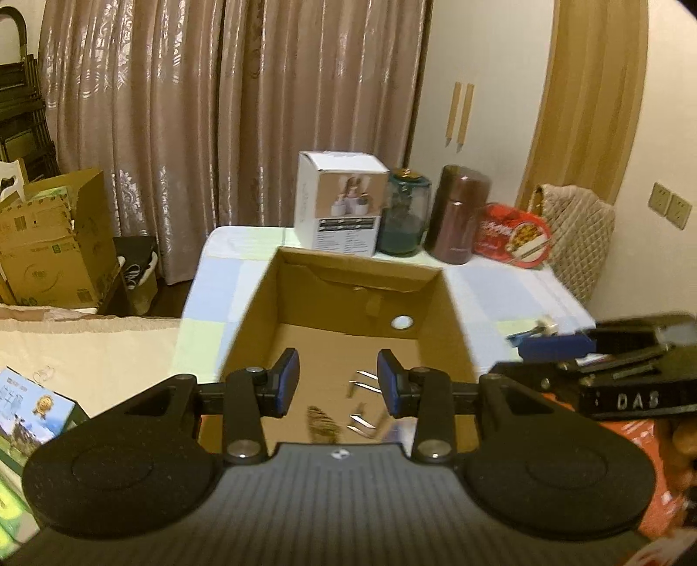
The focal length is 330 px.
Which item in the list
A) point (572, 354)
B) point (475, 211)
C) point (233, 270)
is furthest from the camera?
point (475, 211)

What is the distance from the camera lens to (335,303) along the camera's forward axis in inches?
17.22

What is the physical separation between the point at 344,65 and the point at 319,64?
0.109 metres

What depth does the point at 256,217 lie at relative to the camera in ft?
4.890

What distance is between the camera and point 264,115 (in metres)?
1.247

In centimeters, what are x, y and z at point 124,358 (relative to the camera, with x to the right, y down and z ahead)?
(-53.4, 20.7, 66.0)

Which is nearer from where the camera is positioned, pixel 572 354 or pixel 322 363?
pixel 572 354

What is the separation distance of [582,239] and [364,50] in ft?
3.690

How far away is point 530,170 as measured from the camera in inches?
27.88

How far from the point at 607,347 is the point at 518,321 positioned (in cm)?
40.8

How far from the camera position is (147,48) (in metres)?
0.971

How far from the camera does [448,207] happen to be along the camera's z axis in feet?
2.035

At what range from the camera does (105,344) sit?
68.1cm

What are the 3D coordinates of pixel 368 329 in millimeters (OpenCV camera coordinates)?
(41, 77, 459)

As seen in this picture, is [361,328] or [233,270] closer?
[361,328]

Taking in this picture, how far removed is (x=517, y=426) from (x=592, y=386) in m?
0.075

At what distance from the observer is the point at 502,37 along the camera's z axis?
2.240 ft

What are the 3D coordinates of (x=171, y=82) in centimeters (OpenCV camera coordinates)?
(-72.7, -83.7, 108.0)

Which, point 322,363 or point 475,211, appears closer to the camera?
point 322,363

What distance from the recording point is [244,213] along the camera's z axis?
145.3 centimetres

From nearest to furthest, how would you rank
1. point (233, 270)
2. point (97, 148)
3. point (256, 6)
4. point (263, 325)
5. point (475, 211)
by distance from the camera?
point (263, 325), point (233, 270), point (475, 211), point (256, 6), point (97, 148)

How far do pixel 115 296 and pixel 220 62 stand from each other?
103.0 cm

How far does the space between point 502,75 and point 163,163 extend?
1.413m
